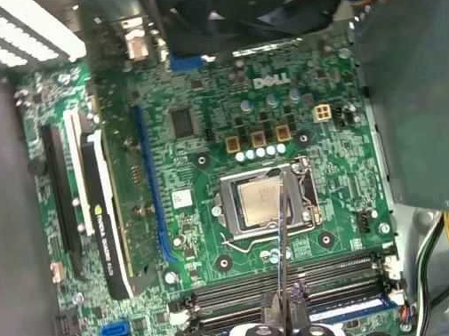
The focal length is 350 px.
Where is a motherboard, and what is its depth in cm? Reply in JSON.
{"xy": [154, 160], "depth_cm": 25.2}
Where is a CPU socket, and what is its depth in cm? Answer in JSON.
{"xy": [247, 197], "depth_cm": 24.8}
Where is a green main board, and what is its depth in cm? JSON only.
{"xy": [314, 66], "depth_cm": 25.9}
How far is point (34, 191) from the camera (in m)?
0.249
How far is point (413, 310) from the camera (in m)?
0.253
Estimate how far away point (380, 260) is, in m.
0.244
